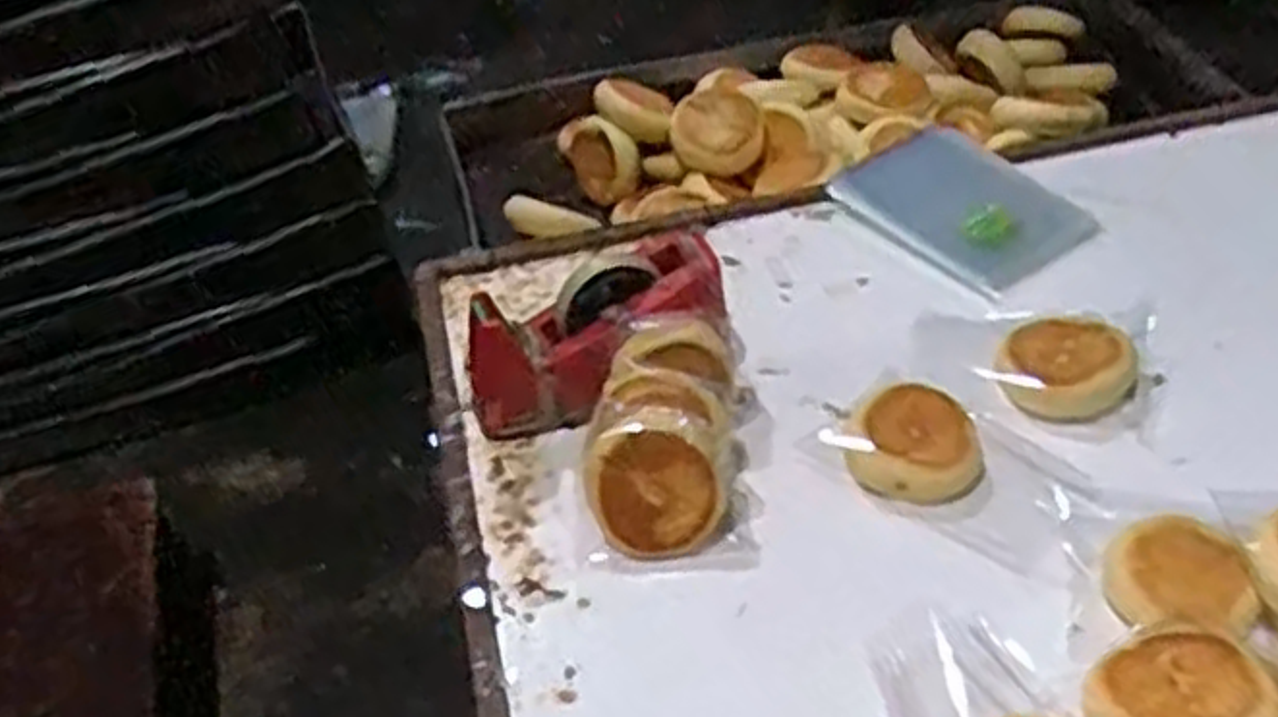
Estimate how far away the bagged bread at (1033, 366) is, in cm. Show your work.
Edges: (911, 337), (1151, 326)
Actual span ≈ 19.2 cm
Apparent span = √((1151 − 911)² + (337 − 326)²) = 240 px
Focal length ≈ 1200 px
Distance = focal length × actual span ÷ apparent span = 1200 × 19.2 ÷ 240 = 96.0 cm
